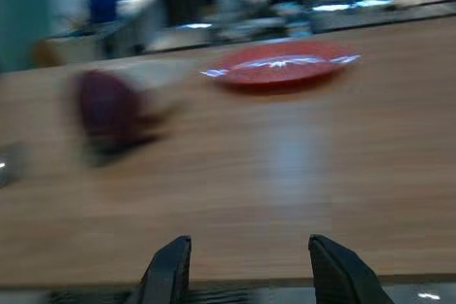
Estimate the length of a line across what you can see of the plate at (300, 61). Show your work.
Actual size ≈ 22.4 cm
Endpoints: (202, 72), (358, 55)
Size in pixels = √((358 - 202)² + (72 - 55)²) = 157 px
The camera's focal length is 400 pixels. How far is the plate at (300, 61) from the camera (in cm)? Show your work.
Depth = focal length × actual size / size in pixels = 400 × 22.4 / 157 = 57.1 cm
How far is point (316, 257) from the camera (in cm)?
9.9
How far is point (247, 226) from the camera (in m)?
0.267
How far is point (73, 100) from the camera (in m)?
0.393
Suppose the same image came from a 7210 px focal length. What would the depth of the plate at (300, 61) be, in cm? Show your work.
Depth = focal length × actual size / size in pixels = 7210 × 22.4 / 157 = 1028.7 cm
